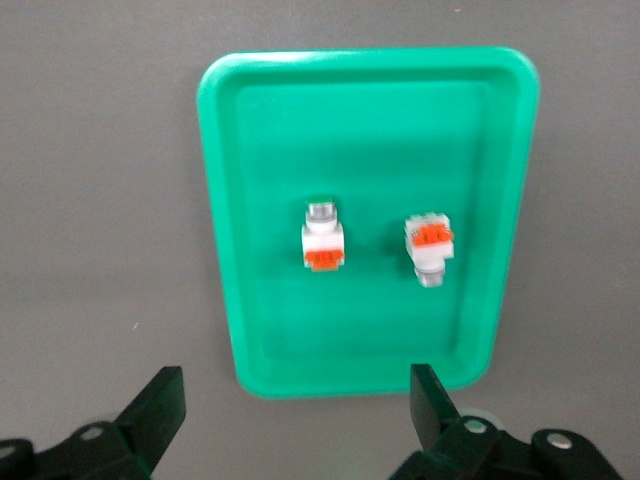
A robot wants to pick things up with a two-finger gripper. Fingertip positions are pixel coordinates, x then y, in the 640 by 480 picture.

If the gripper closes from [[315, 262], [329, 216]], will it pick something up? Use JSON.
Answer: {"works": false, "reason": "finger_hits_object"}

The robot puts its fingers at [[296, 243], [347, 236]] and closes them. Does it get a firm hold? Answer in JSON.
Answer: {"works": true}

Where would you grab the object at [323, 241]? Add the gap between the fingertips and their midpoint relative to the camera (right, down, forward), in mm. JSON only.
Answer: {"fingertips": [[290, 231], [352, 227]], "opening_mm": 57, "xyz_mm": [-1, -14, 358]}

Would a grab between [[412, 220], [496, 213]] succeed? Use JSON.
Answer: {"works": false, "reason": "finger_hits_object"}

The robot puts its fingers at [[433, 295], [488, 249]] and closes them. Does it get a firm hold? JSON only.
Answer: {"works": false, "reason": "misses"}

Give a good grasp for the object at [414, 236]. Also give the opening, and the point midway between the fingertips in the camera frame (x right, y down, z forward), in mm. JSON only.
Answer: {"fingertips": [[393, 251], [455, 242]], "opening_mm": 59, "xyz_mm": [97, 3, 370]}

